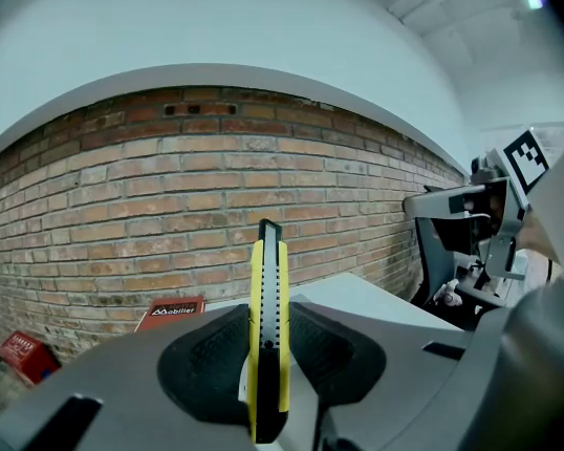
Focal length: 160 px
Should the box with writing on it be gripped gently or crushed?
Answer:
Gently
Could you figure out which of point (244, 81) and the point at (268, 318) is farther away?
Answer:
Point (244, 81)
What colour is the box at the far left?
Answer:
Red
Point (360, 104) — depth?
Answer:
0.476 metres
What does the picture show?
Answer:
A wide-angle view past a gripper with black and yellow fingers shows a brick wall, a white surface, red boxes and, on the right, another device with a black-and-white square marker.
